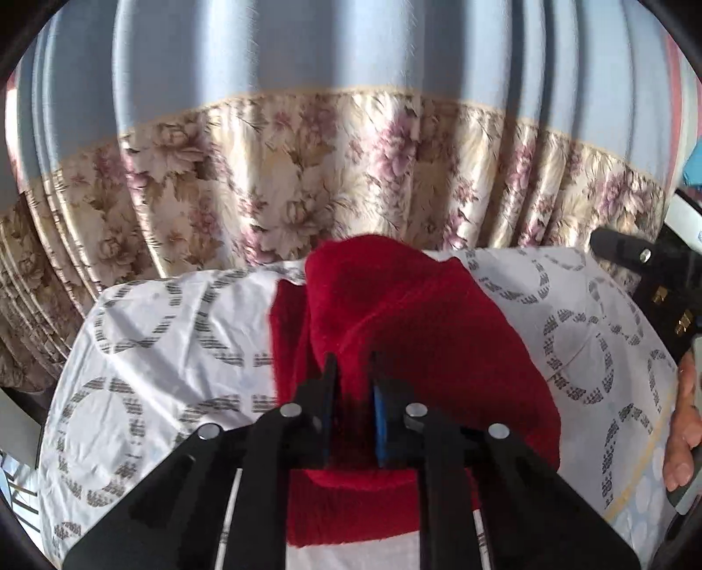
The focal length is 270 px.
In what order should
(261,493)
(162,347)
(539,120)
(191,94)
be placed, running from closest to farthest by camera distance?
1. (261,493)
2. (162,347)
3. (191,94)
4. (539,120)

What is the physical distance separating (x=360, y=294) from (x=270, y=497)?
0.15m

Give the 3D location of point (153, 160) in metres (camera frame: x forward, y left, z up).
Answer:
(0.360, 0.371, 0.240)

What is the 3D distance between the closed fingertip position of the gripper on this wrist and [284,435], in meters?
0.07

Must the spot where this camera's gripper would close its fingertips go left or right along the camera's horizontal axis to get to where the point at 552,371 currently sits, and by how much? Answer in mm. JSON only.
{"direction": "right", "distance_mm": 236}

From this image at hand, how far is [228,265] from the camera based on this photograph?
2.015 feet

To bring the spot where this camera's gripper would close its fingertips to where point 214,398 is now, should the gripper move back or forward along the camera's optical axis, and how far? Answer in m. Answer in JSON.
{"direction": "forward", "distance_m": 0.094}

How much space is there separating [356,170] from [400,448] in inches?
18.46

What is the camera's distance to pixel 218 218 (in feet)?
1.73

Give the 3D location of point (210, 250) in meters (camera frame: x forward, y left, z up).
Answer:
(0.566, 0.331, 0.090)

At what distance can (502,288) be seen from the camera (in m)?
0.36

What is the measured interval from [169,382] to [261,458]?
0.813ft

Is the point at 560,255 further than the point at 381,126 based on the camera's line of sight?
Yes

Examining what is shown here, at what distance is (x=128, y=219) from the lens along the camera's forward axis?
46.4 centimetres

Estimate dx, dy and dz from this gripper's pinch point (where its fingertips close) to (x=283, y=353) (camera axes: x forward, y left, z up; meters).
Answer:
(0.095, 0.059, -0.022)

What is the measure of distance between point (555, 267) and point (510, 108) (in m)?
0.33

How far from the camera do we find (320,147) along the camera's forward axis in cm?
46.1

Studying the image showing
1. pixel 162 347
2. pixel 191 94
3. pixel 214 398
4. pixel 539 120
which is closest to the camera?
pixel 214 398

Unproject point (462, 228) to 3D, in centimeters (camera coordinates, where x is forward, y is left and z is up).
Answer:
(53.0, -23.5, 12.8)

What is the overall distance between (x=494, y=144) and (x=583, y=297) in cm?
32.0

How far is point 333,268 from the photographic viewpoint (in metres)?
0.21

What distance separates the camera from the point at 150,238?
43.9 cm

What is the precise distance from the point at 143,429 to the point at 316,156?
50.8 cm

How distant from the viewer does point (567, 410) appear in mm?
202

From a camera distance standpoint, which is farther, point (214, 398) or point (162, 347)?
point (162, 347)

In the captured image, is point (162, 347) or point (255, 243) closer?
point (162, 347)

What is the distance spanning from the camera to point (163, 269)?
49.1 centimetres
